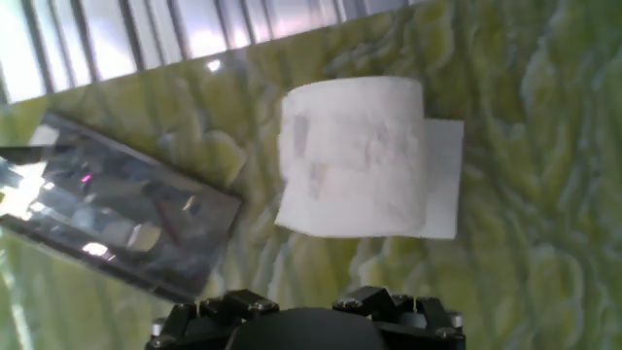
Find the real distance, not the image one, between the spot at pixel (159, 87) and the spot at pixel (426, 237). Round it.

26 cm

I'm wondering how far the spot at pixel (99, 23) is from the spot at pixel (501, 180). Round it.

37 cm

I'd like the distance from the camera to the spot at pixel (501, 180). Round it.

39 cm

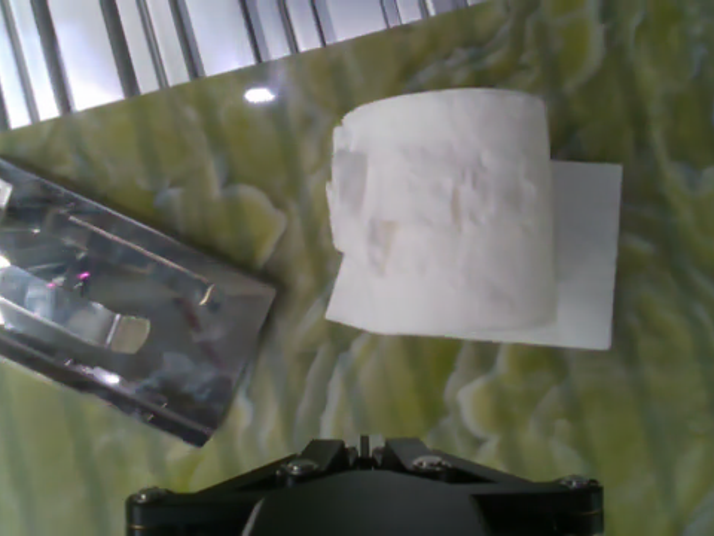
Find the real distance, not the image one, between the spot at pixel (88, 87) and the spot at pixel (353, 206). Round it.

19 cm

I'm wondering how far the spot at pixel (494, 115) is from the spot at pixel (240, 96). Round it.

16 cm

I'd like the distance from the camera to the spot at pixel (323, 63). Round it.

40 cm

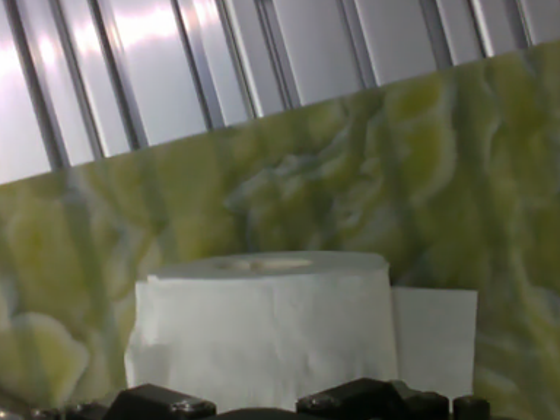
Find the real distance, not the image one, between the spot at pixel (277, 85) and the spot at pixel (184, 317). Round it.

14 cm

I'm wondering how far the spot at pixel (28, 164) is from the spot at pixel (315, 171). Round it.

14 cm

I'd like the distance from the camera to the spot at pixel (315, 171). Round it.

33 cm

